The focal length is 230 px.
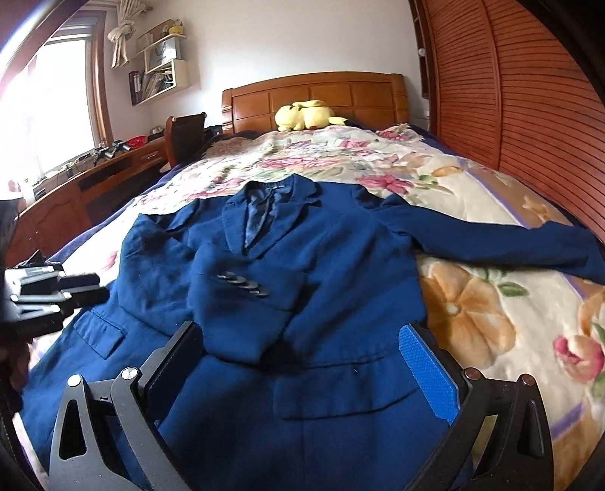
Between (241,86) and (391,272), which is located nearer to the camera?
(391,272)

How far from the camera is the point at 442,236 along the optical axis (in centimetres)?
30.0

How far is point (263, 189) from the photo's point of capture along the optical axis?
0.503 meters

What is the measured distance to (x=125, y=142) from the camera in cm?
116.0

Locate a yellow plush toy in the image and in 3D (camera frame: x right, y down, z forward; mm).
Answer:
[306, 113], at (12, -894, 1241)

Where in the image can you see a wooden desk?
[95,181]

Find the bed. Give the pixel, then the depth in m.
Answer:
(473,301), 0.228 m

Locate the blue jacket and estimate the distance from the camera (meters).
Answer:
(321, 286), 0.257 meters

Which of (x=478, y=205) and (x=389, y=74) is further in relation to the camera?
(x=389, y=74)

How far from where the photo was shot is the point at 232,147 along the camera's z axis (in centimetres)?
126.6

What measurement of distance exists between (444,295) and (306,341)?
172mm

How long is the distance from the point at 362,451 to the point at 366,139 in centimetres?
123.3

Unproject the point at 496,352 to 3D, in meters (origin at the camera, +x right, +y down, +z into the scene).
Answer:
(0.197, 0.095, 0.166)

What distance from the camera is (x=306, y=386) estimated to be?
0.167 m

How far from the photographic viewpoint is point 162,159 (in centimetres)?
139.5

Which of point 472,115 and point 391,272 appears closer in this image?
point 391,272

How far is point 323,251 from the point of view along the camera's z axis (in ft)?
1.015

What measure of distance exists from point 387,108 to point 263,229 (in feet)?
5.188

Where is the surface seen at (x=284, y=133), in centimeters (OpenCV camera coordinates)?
(-11.9, -76.6, 128.2)

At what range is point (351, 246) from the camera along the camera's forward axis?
1.026 feet

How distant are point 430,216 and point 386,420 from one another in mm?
304
